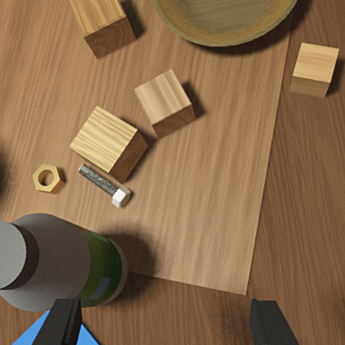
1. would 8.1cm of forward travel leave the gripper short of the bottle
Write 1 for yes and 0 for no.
0
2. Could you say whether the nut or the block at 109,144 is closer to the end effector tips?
It would be the block.
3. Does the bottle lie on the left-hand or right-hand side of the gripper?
From what I can see, left.
